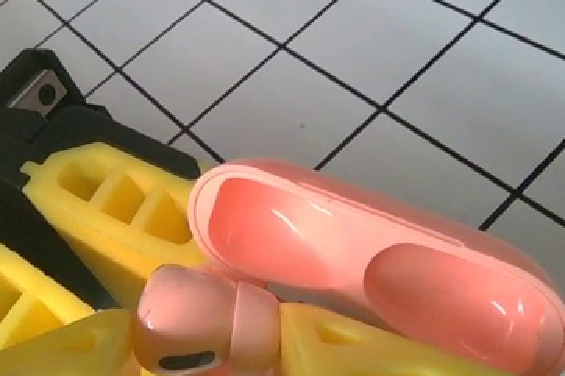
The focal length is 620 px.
1. what length is the earbud at (205, 320)
About 2.0 cm
2. Set the gripper width for the earbud at (205, 320): how wide is it?
About 1.4 cm
